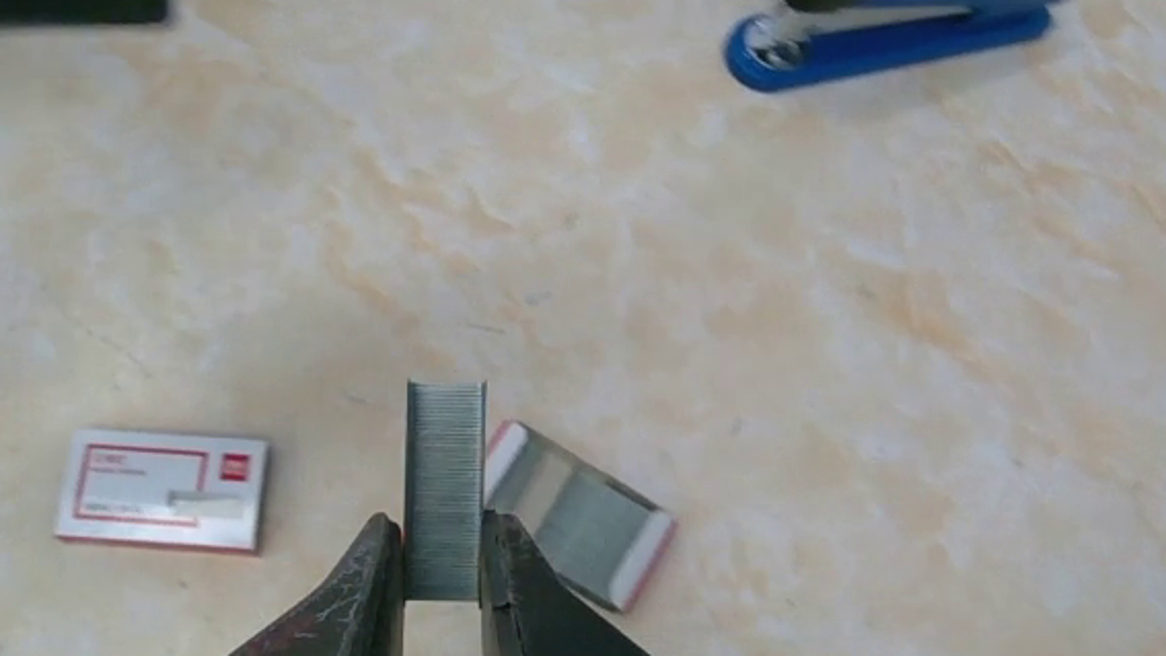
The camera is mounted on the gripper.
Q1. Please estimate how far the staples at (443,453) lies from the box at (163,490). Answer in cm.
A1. Roughly 19.7 cm.

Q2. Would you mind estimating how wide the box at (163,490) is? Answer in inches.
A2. Roughly 1.6 in.

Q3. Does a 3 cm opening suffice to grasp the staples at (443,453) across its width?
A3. Yes.

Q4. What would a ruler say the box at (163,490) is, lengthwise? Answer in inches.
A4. Roughly 2.7 in.

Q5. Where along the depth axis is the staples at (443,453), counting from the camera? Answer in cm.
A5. Roughly 14.1 cm.

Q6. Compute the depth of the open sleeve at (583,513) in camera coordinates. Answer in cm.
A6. Roughly 31.8 cm.

